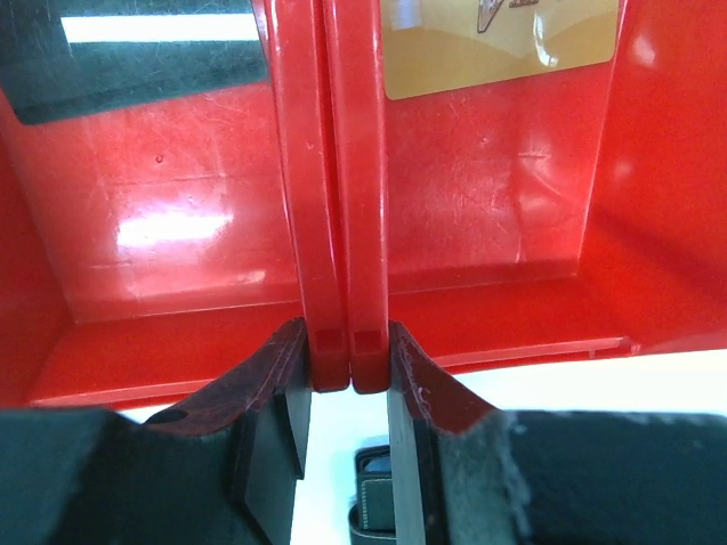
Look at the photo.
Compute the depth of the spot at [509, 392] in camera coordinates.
229 millimetres

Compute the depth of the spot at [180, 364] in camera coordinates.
172 millimetres

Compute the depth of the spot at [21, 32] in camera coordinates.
142 millimetres

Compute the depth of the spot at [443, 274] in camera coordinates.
199 millimetres

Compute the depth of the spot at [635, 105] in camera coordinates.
169 millimetres

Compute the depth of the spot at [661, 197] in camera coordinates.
166 millimetres

